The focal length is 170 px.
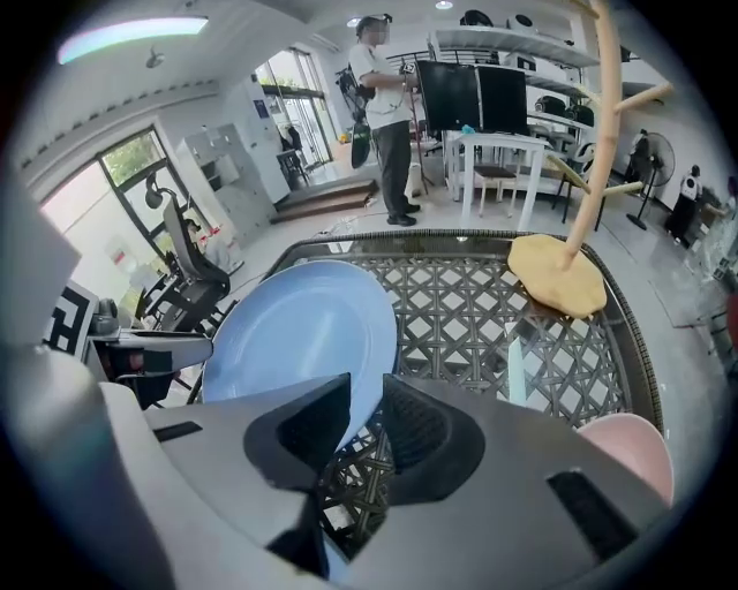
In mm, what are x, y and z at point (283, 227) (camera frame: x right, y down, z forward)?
(-1323, -980, 2424)

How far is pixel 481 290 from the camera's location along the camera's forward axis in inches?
7.86

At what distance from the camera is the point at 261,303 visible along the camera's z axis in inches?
7.59

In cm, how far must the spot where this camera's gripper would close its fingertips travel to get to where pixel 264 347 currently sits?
12.6

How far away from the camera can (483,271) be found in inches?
8.54

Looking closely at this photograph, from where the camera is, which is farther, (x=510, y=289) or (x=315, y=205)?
(x=315, y=205)

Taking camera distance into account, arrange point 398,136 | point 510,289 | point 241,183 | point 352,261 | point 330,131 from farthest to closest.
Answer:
1. point 330,131
2. point 241,183
3. point 398,136
4. point 352,261
5. point 510,289

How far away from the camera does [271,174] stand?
2.495 m

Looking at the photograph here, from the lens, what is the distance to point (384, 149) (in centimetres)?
111.6

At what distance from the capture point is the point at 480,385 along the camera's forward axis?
136mm

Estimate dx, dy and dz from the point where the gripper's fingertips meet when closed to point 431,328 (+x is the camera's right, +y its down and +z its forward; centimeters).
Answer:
(7.7, -1.1, 8.1)

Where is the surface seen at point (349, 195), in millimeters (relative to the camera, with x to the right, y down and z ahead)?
(-276, -1373, 2292)

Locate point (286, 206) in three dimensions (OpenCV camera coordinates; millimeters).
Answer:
(-1443, -1476, 2694)

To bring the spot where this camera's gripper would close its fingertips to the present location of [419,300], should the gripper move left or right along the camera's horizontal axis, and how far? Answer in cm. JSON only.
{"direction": "right", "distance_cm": 7.0}

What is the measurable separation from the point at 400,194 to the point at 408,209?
0.332 metres

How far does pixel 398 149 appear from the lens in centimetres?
110.4

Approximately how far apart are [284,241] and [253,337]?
220.8 cm

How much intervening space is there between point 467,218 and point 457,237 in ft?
4.051

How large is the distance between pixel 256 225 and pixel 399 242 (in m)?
3.021

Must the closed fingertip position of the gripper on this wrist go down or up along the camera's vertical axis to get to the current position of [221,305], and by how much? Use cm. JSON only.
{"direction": "down", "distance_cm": 9.8}

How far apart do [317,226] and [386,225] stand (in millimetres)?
934

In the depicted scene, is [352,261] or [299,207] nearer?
[352,261]

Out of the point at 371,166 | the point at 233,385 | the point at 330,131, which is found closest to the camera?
the point at 233,385

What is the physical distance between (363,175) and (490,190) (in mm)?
1872

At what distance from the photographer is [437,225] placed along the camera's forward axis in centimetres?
147.6

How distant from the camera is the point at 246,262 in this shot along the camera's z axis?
1.975 meters

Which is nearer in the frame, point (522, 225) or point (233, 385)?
point (233, 385)
